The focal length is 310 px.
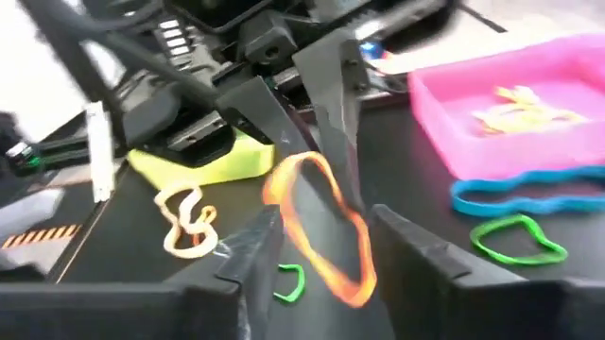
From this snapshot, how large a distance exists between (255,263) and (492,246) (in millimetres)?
285

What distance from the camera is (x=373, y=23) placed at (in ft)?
0.502

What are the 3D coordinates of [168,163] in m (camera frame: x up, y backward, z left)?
(0.005, -0.399, 0.171)

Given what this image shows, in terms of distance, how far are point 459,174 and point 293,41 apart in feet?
0.878

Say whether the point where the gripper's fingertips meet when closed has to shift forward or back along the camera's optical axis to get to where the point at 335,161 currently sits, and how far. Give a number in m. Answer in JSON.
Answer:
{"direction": "forward", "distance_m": 0.027}

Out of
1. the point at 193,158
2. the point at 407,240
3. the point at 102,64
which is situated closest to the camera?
the point at 407,240

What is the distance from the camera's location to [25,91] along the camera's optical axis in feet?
7.539

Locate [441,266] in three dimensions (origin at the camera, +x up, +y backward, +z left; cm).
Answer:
(-2.1, -6.3, -2.9)

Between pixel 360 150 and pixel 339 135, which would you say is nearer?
pixel 339 135

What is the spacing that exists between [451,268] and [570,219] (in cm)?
31.1

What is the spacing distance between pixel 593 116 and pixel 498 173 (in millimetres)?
174

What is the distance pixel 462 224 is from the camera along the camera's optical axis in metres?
0.301

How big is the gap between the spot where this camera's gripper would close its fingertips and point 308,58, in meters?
0.074

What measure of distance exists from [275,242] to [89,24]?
50.0cm

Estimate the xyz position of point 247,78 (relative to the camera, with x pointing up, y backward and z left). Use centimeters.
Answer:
(4.5, -15.5, 2.7)

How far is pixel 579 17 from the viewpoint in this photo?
7.166ft

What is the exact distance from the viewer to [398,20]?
0.150m

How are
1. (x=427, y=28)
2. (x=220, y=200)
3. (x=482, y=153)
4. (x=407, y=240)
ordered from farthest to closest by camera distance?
(x=220, y=200) > (x=482, y=153) > (x=427, y=28) > (x=407, y=240)

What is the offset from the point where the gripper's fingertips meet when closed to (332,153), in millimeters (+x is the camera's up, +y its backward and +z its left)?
(25, -28, -4)

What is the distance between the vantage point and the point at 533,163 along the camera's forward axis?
314 mm

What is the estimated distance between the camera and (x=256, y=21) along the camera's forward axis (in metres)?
0.150

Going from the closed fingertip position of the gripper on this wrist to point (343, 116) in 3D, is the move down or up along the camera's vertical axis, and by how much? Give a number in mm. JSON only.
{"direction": "up", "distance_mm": 42}

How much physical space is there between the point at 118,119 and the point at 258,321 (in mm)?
522

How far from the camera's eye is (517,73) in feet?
1.435

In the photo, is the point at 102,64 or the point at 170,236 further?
the point at 102,64

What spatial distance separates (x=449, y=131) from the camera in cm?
32.8

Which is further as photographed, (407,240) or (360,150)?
(360,150)
